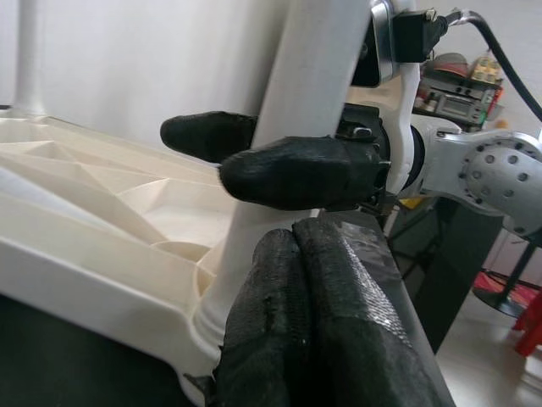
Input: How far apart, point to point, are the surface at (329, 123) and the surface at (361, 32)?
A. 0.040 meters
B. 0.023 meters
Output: A. 0.040 meters
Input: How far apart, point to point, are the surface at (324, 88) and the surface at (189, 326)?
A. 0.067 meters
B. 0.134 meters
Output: B. 0.134 meters
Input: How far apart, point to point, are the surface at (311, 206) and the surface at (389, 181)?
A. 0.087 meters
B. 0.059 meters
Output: A. 0.087 meters
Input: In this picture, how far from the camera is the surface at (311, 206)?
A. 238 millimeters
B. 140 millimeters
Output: B. 140 millimeters
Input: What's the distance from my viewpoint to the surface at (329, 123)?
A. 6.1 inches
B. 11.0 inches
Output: A. 6.1 inches
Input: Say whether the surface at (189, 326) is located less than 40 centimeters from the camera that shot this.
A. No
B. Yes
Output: B. Yes
